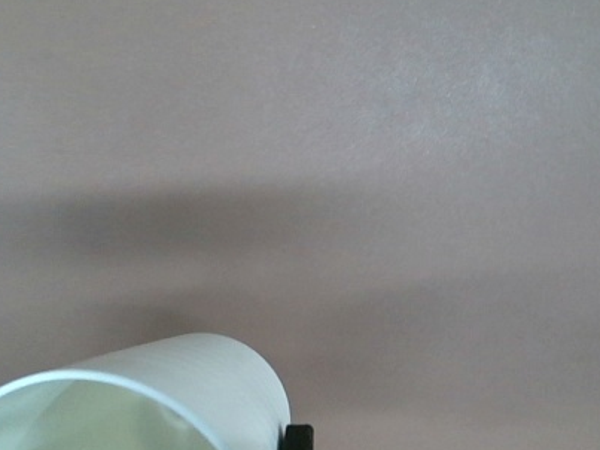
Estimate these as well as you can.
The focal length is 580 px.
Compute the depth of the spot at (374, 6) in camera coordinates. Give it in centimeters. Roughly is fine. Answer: 25
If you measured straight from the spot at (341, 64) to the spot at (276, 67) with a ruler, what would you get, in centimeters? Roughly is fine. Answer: 3
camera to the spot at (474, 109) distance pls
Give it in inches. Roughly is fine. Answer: 10
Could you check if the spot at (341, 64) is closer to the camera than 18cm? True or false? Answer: false
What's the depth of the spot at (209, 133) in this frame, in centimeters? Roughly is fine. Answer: 26
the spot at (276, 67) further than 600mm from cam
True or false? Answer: false
